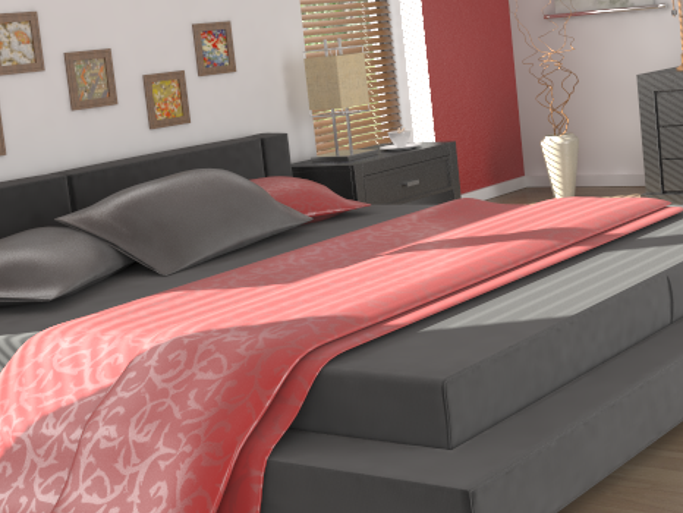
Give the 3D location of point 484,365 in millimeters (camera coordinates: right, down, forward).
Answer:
(266, 203, 2420)

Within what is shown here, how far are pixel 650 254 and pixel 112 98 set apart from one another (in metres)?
2.22

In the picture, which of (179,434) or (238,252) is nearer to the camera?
(179,434)

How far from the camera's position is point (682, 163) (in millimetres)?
5802

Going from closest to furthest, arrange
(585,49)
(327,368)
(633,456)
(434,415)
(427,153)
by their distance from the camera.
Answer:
1. (434,415)
2. (327,368)
3. (633,456)
4. (427,153)
5. (585,49)

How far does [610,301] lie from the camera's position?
2.80 metres

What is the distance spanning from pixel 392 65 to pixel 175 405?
4066 millimetres

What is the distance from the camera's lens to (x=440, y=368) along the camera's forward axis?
240 cm

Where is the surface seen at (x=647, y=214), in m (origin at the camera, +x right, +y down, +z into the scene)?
(0.88, -0.12, 3.68)

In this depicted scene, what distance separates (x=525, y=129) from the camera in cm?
695

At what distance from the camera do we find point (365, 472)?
226cm

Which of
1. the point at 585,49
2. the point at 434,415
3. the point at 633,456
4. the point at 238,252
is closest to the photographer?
the point at 434,415

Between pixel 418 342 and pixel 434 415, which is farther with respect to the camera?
pixel 418 342

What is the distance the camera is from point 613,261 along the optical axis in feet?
10.5

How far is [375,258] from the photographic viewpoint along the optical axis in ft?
10.9

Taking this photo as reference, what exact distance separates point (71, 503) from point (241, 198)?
1.65 metres

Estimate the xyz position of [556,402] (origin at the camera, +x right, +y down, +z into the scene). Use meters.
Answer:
(0.42, 0.28, 2.52)

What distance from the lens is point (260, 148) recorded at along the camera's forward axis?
5.00m

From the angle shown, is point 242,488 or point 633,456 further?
point 633,456

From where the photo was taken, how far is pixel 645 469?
2.63 meters

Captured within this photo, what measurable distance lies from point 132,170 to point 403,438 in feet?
7.74

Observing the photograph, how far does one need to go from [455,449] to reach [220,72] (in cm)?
301

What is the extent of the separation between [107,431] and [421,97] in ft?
13.1
